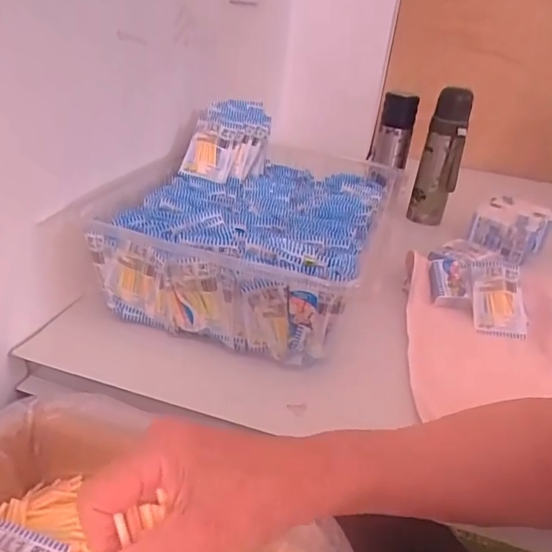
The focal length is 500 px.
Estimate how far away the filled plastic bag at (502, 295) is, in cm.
66.7
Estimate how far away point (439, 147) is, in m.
0.895
